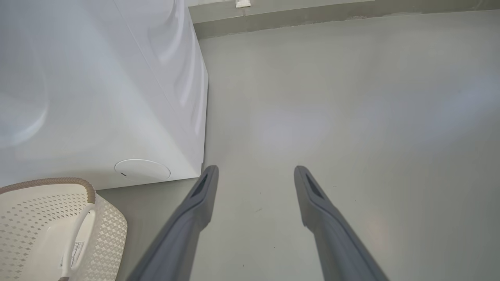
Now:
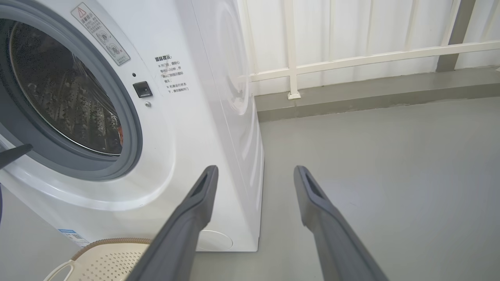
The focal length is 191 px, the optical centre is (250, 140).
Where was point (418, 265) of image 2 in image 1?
[355, 170]
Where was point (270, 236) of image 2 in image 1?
[214, 159]
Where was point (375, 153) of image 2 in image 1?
[326, 68]
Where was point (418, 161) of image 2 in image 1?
[366, 74]
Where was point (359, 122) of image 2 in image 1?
[313, 36]
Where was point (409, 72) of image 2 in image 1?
out of view
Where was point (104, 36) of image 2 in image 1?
out of view
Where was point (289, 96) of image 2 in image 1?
[237, 4]
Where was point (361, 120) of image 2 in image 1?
[315, 34]
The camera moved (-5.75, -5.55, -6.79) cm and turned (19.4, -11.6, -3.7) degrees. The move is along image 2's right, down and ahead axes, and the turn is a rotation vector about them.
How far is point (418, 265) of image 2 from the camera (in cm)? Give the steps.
Match in image 1: (355, 170)
Lens distortion: too large to triangulate
Depth ≈ 39.2 cm
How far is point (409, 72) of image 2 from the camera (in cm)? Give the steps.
Match in image 1: out of view, so can't triangulate
Depth ≈ 107.2 cm
